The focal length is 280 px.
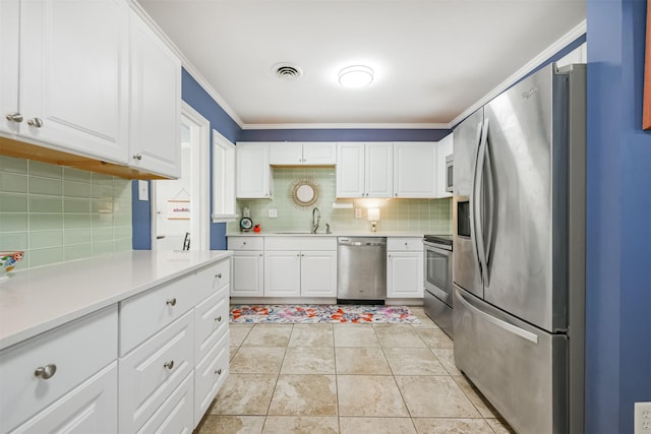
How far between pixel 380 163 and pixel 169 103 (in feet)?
8.80

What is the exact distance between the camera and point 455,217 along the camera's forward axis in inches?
80.6

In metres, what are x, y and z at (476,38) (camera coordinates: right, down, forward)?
(1.10, -1.30, 2.05)

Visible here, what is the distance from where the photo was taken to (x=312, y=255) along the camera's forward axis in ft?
11.6

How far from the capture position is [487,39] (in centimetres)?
207

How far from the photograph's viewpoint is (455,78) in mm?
2666

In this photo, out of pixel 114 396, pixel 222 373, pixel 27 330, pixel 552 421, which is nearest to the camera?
pixel 27 330

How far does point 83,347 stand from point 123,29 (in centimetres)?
135

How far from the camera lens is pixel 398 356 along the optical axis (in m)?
2.30

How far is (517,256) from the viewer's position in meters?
1.38

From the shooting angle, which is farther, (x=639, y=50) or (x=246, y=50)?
(x=246, y=50)

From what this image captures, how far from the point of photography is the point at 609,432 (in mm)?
1113

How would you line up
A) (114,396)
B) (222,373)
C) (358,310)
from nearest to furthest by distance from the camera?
1. (114,396)
2. (222,373)
3. (358,310)

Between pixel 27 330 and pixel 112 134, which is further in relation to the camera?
pixel 112 134

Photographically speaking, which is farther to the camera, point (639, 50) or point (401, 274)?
point (401, 274)

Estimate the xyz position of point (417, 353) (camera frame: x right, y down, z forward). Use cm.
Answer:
(77, 114, 235)

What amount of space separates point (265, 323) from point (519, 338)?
229cm

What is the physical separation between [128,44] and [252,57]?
1160mm

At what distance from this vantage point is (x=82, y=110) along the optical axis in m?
1.08

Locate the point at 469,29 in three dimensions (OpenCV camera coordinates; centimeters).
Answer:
(100, -130, 196)

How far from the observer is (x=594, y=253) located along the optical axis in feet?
3.84

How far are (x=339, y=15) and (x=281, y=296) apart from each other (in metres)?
2.96

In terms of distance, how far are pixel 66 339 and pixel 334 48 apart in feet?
7.51
